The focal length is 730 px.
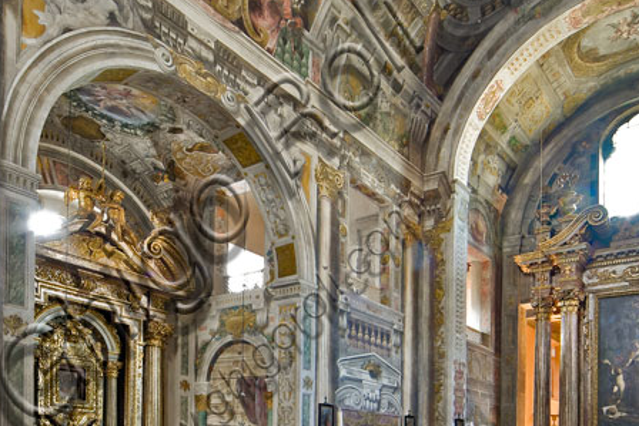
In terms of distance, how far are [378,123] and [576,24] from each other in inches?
164

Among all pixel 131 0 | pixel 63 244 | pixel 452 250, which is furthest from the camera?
pixel 452 250

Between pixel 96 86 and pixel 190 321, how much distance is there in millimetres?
5197

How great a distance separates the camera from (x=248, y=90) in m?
10.5

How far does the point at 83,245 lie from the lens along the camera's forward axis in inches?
467

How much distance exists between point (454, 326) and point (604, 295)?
14.3ft

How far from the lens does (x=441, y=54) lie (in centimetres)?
1513

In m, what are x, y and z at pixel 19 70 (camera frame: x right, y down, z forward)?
(-2.82, -1.36, 6.57)

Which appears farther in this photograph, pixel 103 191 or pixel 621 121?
pixel 621 121

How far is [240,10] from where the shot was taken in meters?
10.3

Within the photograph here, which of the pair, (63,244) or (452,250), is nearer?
(63,244)

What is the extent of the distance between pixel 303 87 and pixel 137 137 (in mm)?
3069

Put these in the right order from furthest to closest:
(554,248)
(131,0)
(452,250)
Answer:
(554,248)
(452,250)
(131,0)

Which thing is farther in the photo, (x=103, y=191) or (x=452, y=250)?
(x=452, y=250)

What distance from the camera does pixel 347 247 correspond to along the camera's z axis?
12357mm

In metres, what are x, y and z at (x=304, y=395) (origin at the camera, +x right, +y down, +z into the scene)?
(-0.26, 2.69, 10.92)

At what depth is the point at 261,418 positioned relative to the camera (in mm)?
13210

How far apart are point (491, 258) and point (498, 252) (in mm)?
369

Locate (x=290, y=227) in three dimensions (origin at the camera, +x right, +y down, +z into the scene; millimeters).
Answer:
(-491, 223, 11285)

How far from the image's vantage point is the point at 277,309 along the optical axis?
1135 centimetres

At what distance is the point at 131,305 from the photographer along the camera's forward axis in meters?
12.7

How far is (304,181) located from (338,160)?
3.68 ft

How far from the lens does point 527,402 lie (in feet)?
60.5
